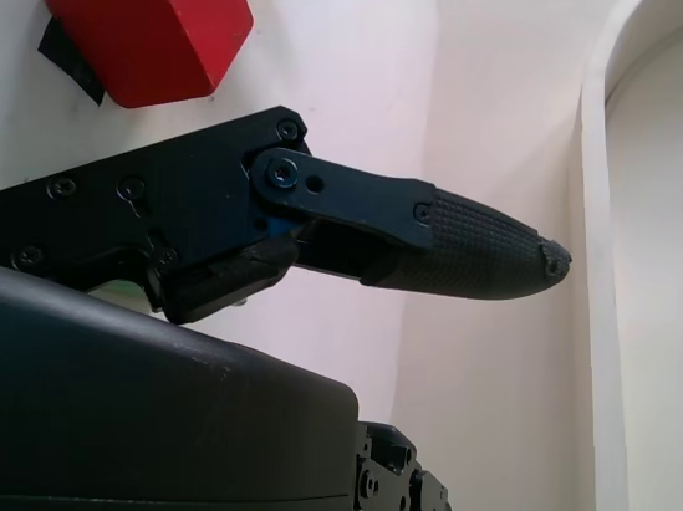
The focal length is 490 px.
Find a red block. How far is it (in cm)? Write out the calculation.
Position in the image: (159, 34)
Endpoints: (72, 38), (244, 38)
Apparent size = 244 - 72 = 172 px
Actual size ≈ 6.0 cm
Distance from the camera = focal length · actual size / apparent size = 490 · 6.0 / 172 = 17.1 cm
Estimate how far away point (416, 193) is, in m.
0.098
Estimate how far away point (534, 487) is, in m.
0.551
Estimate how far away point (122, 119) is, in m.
0.194
